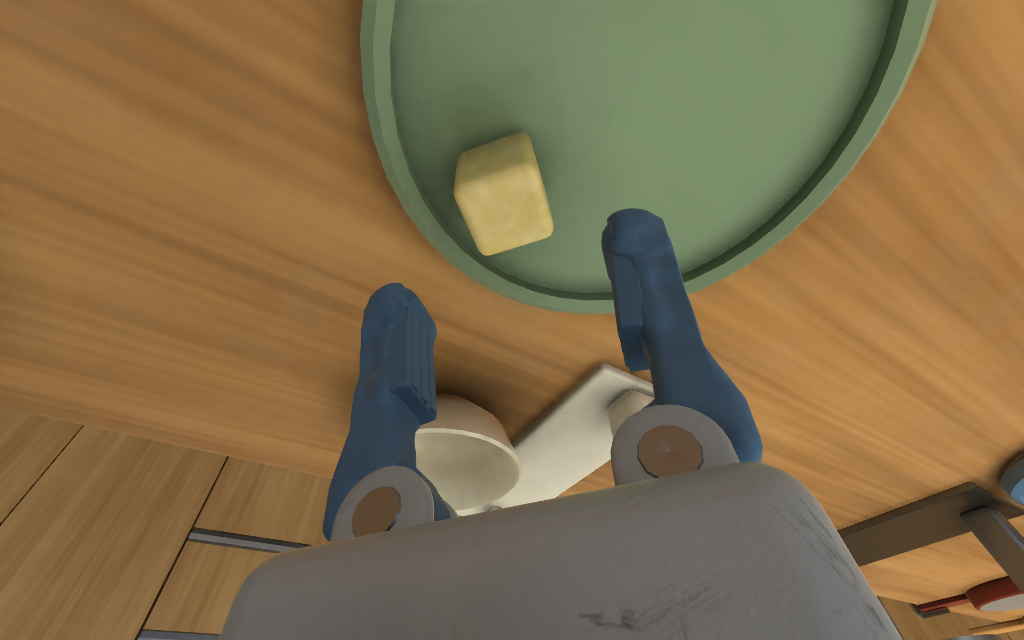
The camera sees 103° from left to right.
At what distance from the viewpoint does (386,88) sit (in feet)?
0.451

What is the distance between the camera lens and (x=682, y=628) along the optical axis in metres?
0.036

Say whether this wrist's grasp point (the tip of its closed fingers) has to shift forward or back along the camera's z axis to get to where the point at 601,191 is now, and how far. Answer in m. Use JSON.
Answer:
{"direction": "forward", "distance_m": 0.055}

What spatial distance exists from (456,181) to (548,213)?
0.034m

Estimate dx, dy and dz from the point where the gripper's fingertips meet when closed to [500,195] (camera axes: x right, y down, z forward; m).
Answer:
(-0.004, -0.030, 0.017)

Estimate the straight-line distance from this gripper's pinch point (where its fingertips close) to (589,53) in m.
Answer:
0.087

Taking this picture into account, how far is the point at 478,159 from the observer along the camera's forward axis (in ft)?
0.492

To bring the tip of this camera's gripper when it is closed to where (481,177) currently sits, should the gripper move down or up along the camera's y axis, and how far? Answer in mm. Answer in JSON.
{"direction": "up", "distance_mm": 36}

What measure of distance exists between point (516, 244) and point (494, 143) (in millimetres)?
40

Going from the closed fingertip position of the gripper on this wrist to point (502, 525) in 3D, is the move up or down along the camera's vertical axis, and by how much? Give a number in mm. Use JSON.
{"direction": "down", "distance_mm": 36}

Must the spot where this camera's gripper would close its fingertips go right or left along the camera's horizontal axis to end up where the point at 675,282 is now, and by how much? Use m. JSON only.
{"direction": "right", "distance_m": 0.036}

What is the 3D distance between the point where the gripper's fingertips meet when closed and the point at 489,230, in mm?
34

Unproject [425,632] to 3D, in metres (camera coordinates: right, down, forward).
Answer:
(-0.009, 0.032, 0.042)

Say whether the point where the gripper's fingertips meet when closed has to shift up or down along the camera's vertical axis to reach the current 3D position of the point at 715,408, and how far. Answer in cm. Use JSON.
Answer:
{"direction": "down", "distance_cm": 2.6}

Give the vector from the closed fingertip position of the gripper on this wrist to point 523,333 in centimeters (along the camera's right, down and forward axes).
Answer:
(0.7, 2.0, 12.0)

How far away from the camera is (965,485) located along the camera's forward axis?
40.8cm

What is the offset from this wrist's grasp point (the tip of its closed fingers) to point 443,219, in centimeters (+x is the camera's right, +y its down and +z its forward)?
(-3.0, -3.2, 5.8)

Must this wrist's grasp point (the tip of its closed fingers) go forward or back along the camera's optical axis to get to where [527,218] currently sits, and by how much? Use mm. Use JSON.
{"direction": "forward", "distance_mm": 23}

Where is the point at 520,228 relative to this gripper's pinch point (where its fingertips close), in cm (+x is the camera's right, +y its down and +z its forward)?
(0.3, -2.1, 2.6)

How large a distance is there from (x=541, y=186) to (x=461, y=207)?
28 mm
